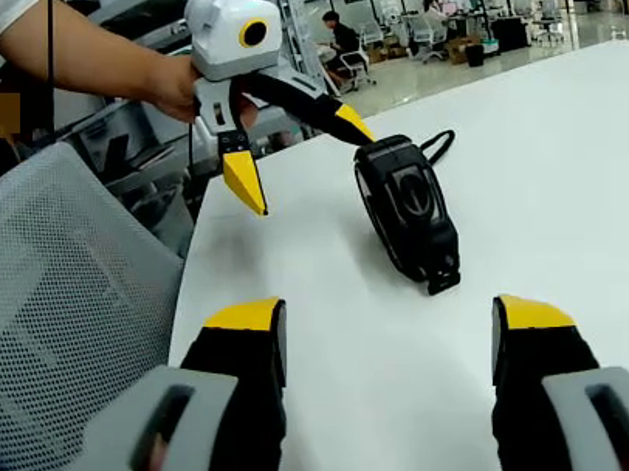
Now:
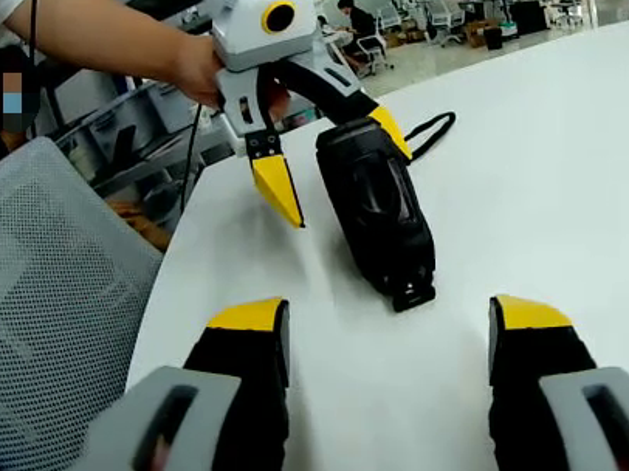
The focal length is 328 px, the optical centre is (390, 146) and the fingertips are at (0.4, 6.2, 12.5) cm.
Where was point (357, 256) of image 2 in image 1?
[393, 252]
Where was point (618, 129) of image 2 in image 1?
[600, 144]
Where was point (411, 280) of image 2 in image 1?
[442, 269]
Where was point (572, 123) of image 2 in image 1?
[558, 139]
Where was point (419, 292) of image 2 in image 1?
[449, 277]
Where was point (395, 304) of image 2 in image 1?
[431, 289]
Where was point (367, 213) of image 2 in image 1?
[408, 213]
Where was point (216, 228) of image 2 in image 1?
[233, 232]
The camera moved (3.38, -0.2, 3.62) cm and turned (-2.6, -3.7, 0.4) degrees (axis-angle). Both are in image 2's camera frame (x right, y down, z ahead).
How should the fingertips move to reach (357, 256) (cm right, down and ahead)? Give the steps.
Same point in image 1: (393, 252)
Lens distortion: small
Without the rotation = (393, 252) rotated by (2.6, 3.7, -0.4) degrees = (415, 236)
Shift in x = 415 - 357 = 58 px
Pixels from centre = 415 - 390 = 25 px
Depth = (focal length * move right - pixels from centre * move ahead) / shift = (328 * 3.38 - 25 * 3.62) / 58 = (1108.64 - 90.5) / 58 = 1018.14 / 58 = 17.6 cm
Right of the camera ~ -1.9 cm
Down from the camera ~ 6.2 cm
From the fingertips = (right, down, depth) - fingertips = (-1.9, 6.2, 17.6) - (0.4, 6.2, 12.5) = (-2.3, 0.0, 5.1) cm
Between the fingers? no
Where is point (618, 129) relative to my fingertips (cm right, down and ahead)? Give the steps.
Same point in image 1: (600, 144)
Lens distortion: too large to triangulate
Depth by eye ~ 25.6 cm
Right of the camera ~ 21.6 cm
Down from the camera ~ -1.6 cm
From the fingertips = (right, down, depth) - fingertips = (21.6, -1.6, 25.6) - (0.4, 6.2, 12.5) = (21.2, -7.8, 13.1) cm
Between the fingers? no
